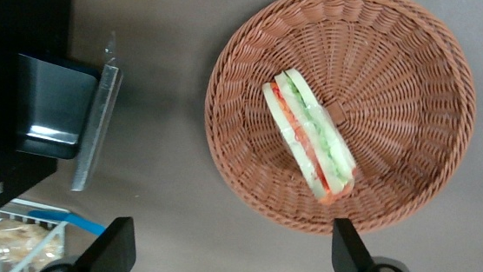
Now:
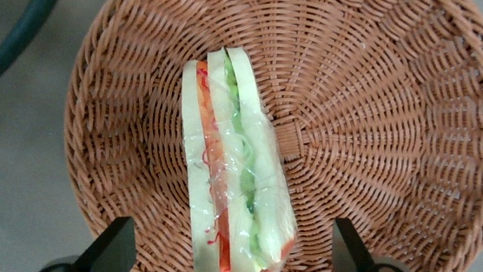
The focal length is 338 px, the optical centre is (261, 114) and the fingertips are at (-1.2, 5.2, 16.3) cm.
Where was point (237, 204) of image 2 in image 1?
[322, 157]
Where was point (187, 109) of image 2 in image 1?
[275, 114]
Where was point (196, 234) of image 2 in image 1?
[307, 176]
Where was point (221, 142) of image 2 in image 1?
[302, 128]
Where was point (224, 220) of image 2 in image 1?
[319, 167]
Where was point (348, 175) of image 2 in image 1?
[378, 122]
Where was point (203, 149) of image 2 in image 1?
[294, 134]
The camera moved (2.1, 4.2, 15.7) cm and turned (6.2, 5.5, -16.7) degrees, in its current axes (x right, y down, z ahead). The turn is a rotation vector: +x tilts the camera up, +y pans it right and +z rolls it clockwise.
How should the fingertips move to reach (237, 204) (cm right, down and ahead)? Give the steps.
Match in image 1: (322, 157)
Lens distortion: small
Without the rotation = (322, 157) rotated by (-6.2, -5.5, 16.7) degrees = (270, 205)
Shift in x = 270 - 237 = 33 px
Pixels from centre = 270 - 261 = 9 px
Depth = (focal length * move right - pixels from centre * move ahead) / shift = (338 * 2.1 - 9 * 15.7) / 33 = (709.8 - 141.3) / 33 = 568.5 / 33 = 17.2 cm
Right of the camera = (x - centre x) * depth / focal length = (237 - 261) * 17.2 / 338 = -1.2 cm
Down from the camera = (y - centre y) * depth / focal length = (204 - 114) * 17.2 / 338 = 4.6 cm
From the fingertips = (right, down, depth) - fingertips = (-1.2, 4.6, 17.2) - (-1.2, 5.2, 16.3) = (0.0, -0.6, 0.9) cm
Between the fingers? maybe
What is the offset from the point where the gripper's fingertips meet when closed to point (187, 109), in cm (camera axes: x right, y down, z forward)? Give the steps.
Match in image 1: (275, 114)
Lens distortion: small
Without the rotation = (275, 114) rotated by (-6.2, -5.5, 16.7) degrees = (237, 150)
Shift in x = 237 - 187 = 50 px
Pixels from centre = 237 - 261 = -24 px
Depth = (focal length * move right - pixels from centre * move ahead) / shift = (338 * 2.1 - (-24) * 15.7) / 50 = (709.8 - (-376.8)) / 50 = 1086.6 / 50 = 21.7 cm
Right of the camera = (x - centre x) * depth / focal length = (187 - 261) * 21.7 / 338 = -4.8 cm
Down from the camera = (y - centre y) * depth / focal length = (109 - 114) * 21.7 / 338 = -0.3 cm
From the fingertips = (right, down, depth) - fingertips = (-4.8, -0.3, 21.7) - (-1.2, 5.2, 16.3) = (-3.6, -5.5, 5.4) cm
Between the fingers? no
